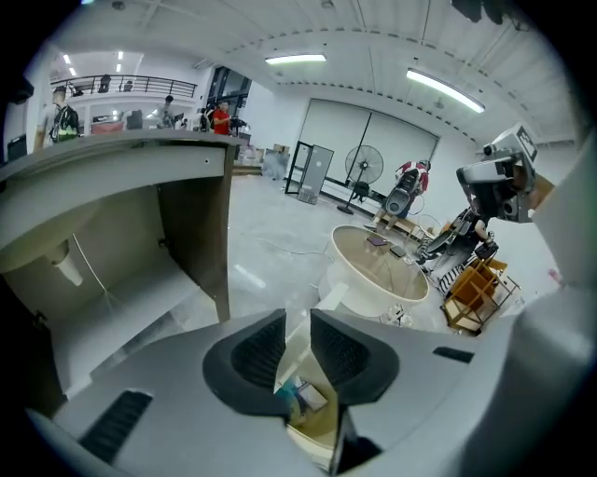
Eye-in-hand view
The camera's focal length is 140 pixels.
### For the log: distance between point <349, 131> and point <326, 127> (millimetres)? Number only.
664

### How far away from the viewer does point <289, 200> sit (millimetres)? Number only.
2535

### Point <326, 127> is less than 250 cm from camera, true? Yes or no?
No

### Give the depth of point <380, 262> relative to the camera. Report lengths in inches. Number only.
28.7

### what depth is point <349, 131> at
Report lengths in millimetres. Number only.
3037

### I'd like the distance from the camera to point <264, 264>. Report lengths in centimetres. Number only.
103.8

